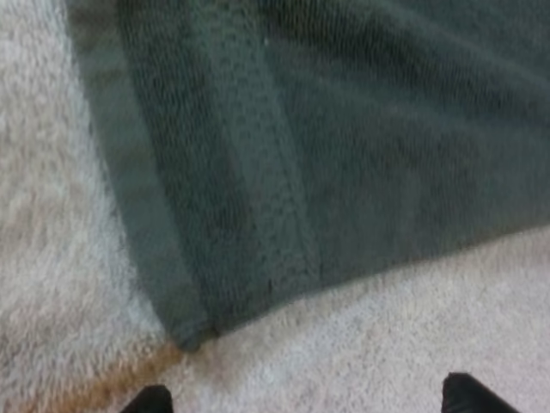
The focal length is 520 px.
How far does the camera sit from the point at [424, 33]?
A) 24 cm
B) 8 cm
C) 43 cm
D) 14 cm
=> A
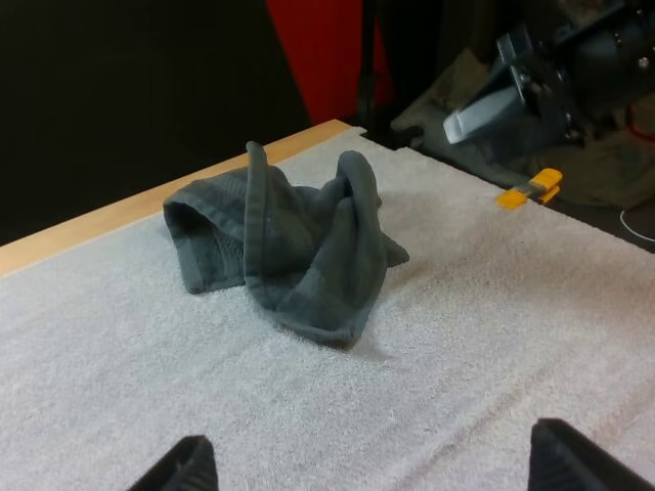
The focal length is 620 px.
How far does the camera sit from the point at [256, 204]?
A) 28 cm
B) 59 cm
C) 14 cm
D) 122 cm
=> B
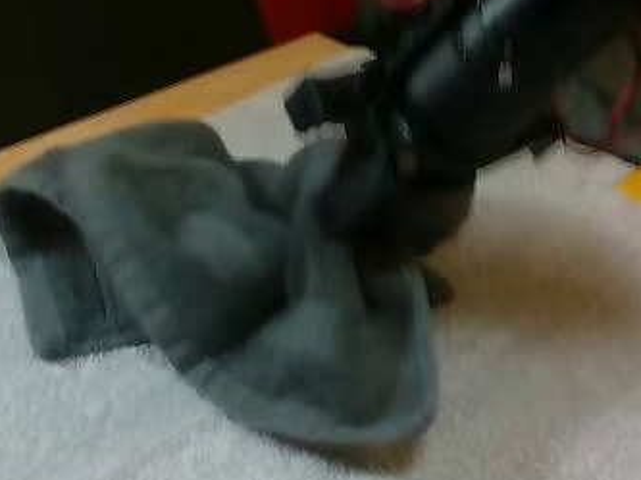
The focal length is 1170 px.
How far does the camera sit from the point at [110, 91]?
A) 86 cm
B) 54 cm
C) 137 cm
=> C
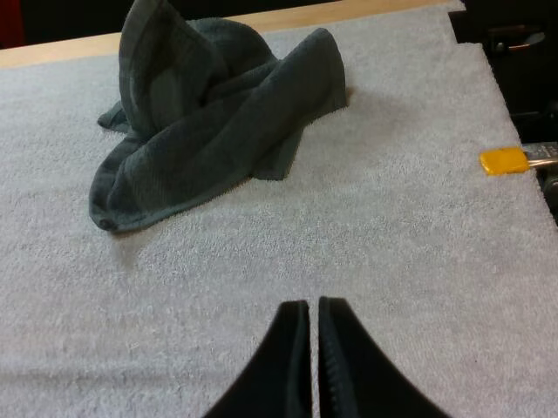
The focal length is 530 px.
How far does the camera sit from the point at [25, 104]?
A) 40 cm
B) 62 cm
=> B
